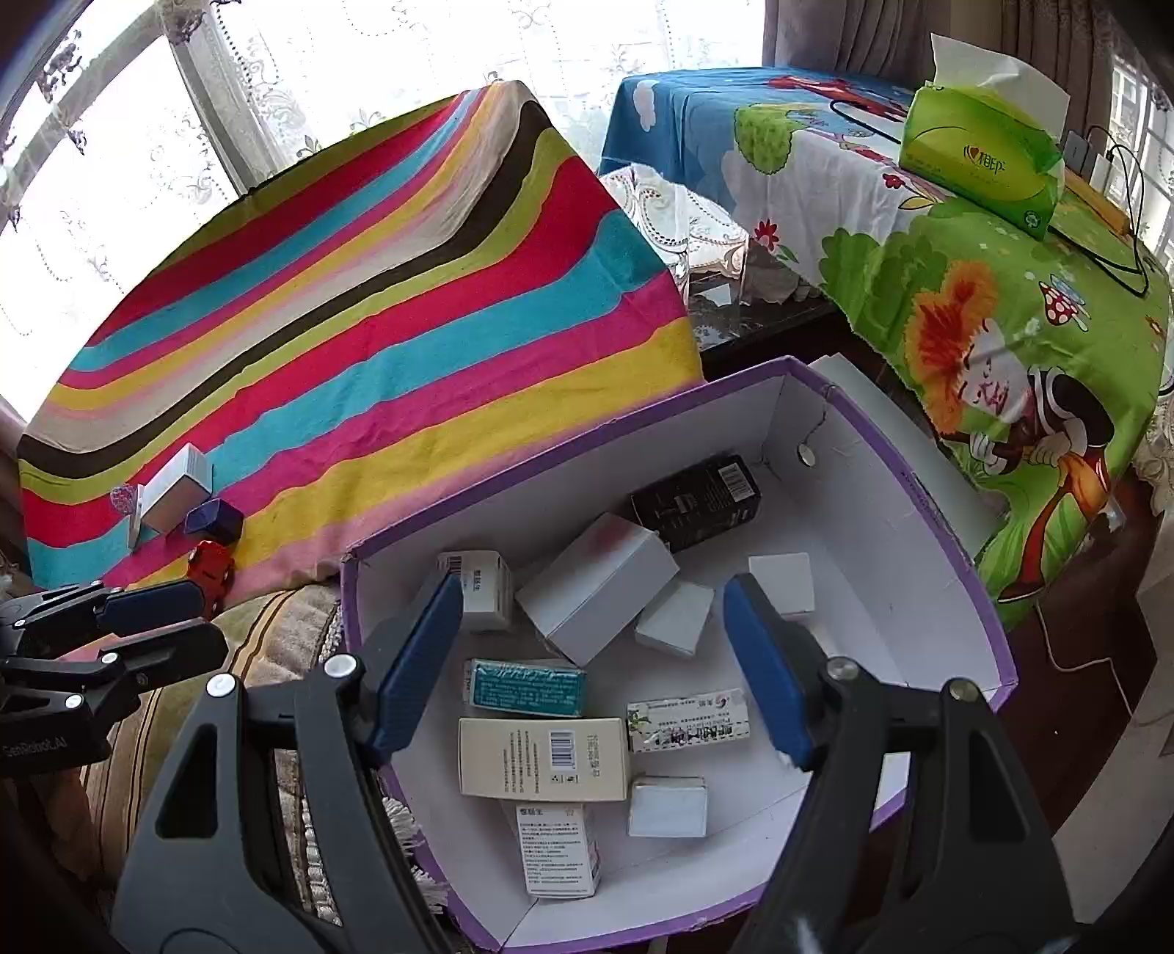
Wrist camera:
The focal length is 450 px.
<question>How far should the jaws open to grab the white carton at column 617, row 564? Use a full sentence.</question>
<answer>To grasp the white carton at column 617, row 564, the gripper must open about 8.6cm.</answer>
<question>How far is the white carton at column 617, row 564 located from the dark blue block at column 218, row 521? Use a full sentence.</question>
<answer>The distance separating the white carton at column 617, row 564 and the dark blue block at column 218, row 521 is roughly 28.7cm.</answer>
